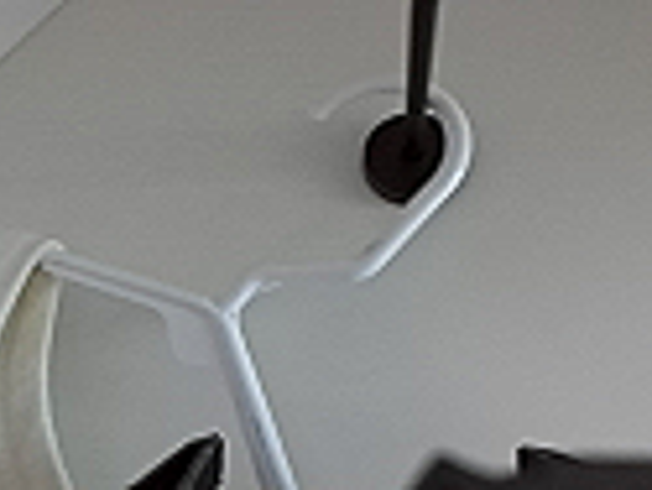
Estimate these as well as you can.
- Camera distance of the spot at (492, 226)?
1. 2.3 in 2. 1.2 in 3. 4.4 in 4. 8.5 in
- 4
- Which is nearer to us in this shot, the spot at (466, 80) or the spot at (456, 325)?
1. the spot at (466, 80) 2. the spot at (456, 325)
- 2
- Quick one: depth of the black peg at pixel (409, 153)?
1. 19.6 in 2. 29.1 in 3. 13.3 in 4. 9.0 in
- 4
- Determine the distance from the black peg at pixel (409, 153) to the spot at (138, 315).
1. 2.9 in 2. 1.4 in 3. 5.9 in
- 3
- Is the spot at (492, 351) less than 19 in from the camera?
1. Yes 2. No
- 1
- Straight-line distance, the spot at (492, 226) to the spot at (466, 80)?
1. 33.4 in 2. 3.3 in 3. 15.4 in 4. 7.1 in
- 2
- So how far away from us is the spot at (138, 315) in this picture?
1. 2.2 in 2. 3.4 in 3. 8.4 in 4. 5.4 in
- 3
